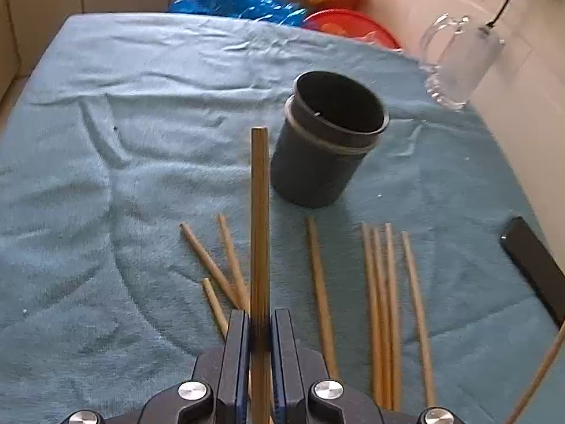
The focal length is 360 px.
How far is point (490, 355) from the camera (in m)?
0.287
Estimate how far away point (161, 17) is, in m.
0.466
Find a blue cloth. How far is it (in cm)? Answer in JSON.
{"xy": [78, 303], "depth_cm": 23.6}
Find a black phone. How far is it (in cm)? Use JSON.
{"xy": [521, 243], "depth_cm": 37.3}
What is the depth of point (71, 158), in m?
0.299
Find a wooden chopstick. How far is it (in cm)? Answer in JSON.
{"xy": [406, 240], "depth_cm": 33.6}
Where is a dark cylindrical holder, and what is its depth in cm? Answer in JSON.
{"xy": [328, 136], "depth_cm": 25.3}
